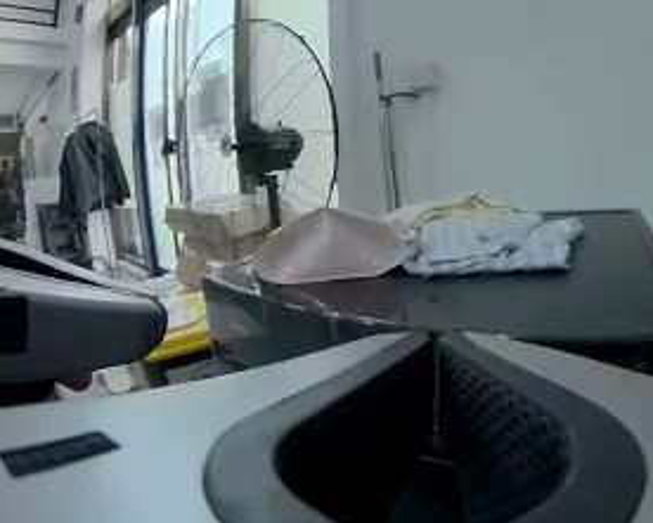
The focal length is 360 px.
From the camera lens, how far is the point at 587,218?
1.668 ft

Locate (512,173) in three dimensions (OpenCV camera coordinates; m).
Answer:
(0.499, -0.223, 0.866)

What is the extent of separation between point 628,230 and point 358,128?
906 mm

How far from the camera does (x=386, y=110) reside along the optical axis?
103.0 cm

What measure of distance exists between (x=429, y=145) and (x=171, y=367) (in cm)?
98.2

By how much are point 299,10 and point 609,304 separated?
71.94 inches

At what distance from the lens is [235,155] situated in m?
1.10

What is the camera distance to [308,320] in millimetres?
384

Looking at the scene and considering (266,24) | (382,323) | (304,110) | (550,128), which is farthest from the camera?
(266,24)

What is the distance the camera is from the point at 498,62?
786mm

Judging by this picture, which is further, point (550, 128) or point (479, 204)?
point (550, 128)

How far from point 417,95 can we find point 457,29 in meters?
0.24

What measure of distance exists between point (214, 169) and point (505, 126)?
1.83 meters

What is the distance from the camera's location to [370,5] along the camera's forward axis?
3.214 feet

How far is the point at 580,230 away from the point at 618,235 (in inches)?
2.28

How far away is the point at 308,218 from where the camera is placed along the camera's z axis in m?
0.45

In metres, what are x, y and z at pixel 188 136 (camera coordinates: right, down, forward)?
(-0.948, -0.772, 2.347)

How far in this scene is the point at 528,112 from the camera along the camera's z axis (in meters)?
0.78

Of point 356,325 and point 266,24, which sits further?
point 266,24

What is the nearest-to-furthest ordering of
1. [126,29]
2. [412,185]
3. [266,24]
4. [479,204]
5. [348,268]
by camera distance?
[348,268] → [479,204] → [412,185] → [266,24] → [126,29]

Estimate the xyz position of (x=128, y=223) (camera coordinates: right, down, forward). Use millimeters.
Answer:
(-1766, -255, 3258)

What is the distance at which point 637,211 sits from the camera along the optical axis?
0.48 m

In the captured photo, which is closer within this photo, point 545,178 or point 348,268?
point 348,268
